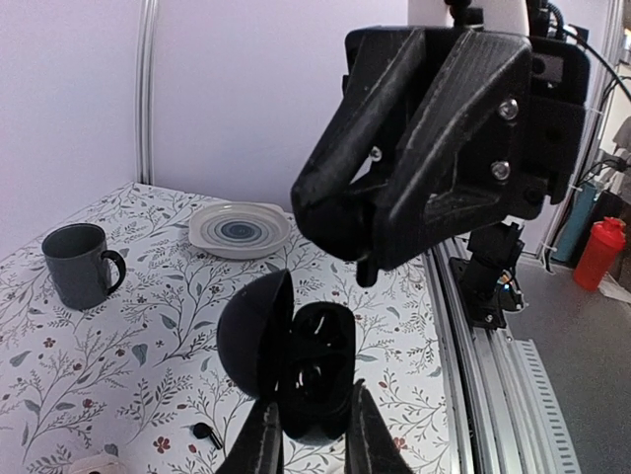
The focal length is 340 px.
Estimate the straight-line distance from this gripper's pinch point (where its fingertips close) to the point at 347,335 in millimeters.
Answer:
24

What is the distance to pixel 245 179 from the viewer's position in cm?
76.7

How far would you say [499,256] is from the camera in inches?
18.13

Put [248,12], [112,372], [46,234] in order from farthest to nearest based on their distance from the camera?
1. [248,12]
2. [46,234]
3. [112,372]

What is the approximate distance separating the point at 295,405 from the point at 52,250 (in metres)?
0.433

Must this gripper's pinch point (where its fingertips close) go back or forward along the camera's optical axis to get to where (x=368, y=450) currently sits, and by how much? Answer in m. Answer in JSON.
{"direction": "back", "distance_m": 0.028}

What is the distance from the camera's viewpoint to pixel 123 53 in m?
0.596

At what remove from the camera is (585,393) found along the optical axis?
33.5 cm

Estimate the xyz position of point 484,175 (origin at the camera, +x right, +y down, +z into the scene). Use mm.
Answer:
(57, -19, 101)

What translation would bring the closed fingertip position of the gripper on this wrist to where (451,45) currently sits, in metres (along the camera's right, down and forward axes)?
(0.046, -0.114, 0.001)

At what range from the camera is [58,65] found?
43.3 cm

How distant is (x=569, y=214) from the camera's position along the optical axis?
639 millimetres

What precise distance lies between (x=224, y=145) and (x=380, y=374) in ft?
1.953

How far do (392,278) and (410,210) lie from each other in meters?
0.502

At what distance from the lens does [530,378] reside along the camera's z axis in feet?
1.199

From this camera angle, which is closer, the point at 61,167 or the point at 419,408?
the point at 419,408

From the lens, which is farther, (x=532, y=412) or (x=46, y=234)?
(x=46, y=234)

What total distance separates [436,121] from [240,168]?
72.2cm

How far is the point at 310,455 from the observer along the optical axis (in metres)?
0.265

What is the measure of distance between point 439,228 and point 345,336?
1.65 inches

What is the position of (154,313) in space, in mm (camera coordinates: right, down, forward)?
(-205, 104, 396)

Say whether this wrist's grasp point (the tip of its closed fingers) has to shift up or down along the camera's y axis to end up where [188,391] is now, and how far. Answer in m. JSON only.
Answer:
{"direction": "down", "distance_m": 0.113}

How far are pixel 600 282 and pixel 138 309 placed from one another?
0.970m

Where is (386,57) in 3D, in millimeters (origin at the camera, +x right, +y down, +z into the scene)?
(23, -54, 93)

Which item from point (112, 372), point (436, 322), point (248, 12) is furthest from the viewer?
point (248, 12)

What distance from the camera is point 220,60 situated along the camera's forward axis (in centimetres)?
65.4

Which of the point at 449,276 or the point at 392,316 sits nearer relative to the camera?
the point at 392,316
